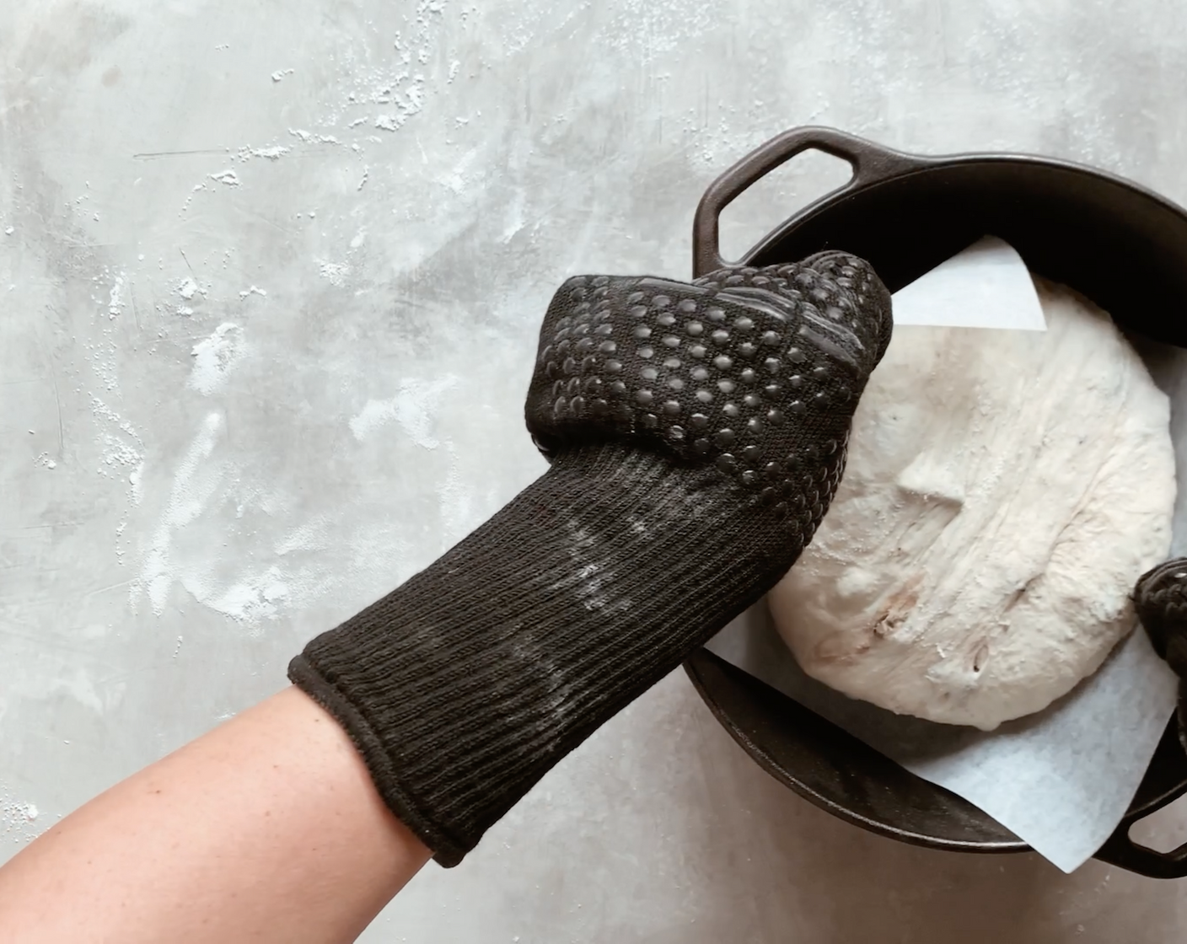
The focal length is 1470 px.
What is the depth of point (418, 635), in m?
0.436
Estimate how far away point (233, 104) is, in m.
0.668
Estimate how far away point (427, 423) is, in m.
0.654
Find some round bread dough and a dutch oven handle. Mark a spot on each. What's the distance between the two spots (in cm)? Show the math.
Round bread dough: at (986, 519), depth ≈ 55.6 cm
Dutch oven handle: at (770, 159), depth ≈ 53.0 cm
Gap in the image plane ≈ 15.6 cm
Depth gap = 55.6 - 53.0 = 2.6 cm
Straight-line distance = √(gap in the image plane² + depth gap²) = √(15.6² + 2.6²) = 15.8 cm
